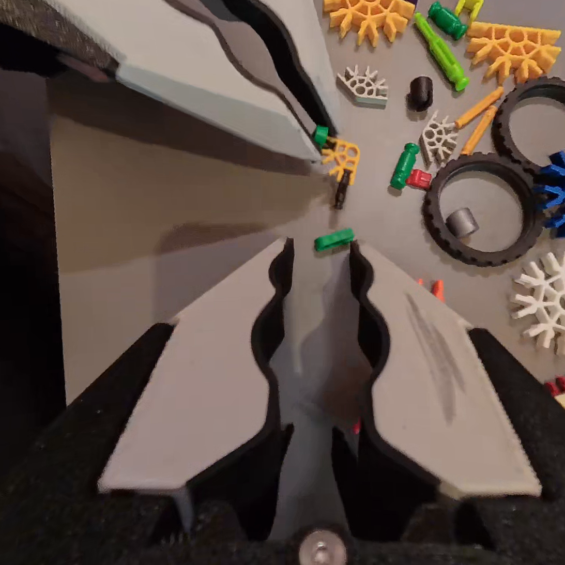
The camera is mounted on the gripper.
### How far is the point at (340,438) from where the picture was taken in m?
0.14m.

### How far is the point at (428,200) from where the picture was taken in m?
0.15m.

### How far is the point at (555,444) from where the picture was taken in m?
0.06m.

### How far is the point at (469,491) from where the picture was taken in m?
0.06m.

### How far is the point at (154,458) from where the picture was taken in m?
0.07m.

